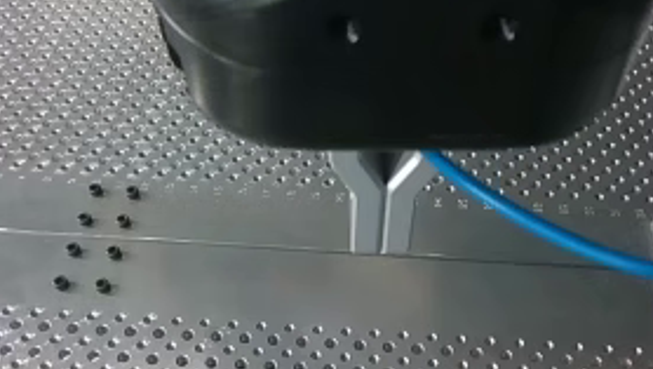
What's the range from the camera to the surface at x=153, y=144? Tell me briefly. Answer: The camera is 62.0 cm from the surface at x=153, y=144.
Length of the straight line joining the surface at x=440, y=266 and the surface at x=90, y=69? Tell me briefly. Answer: roughly 38.5 cm
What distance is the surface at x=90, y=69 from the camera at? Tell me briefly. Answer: 68.6 cm or so.
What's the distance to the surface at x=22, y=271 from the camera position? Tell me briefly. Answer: Estimated at 53.0 cm.
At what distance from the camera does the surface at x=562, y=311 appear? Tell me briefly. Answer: It's 51.4 cm away.
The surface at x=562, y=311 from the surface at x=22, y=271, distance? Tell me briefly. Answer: I get 39.8 cm.
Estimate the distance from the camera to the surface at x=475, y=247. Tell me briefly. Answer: 55.1 cm from the camera.
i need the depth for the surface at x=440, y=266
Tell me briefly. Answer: About 53.8 cm from the camera.
